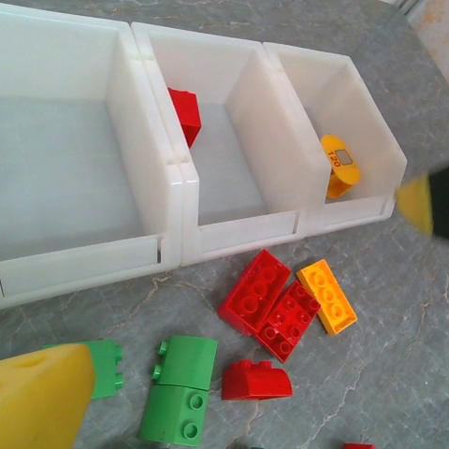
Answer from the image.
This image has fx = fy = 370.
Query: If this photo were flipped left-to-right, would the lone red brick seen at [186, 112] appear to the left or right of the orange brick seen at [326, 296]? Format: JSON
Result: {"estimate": "right"}
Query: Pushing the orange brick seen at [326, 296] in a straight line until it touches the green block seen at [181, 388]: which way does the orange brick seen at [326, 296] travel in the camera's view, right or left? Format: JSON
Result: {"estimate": "left"}
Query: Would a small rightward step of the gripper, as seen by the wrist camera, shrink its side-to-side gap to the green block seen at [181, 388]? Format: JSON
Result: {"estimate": "no"}
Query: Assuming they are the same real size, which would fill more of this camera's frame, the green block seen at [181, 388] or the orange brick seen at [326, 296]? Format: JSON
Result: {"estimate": "the green block"}
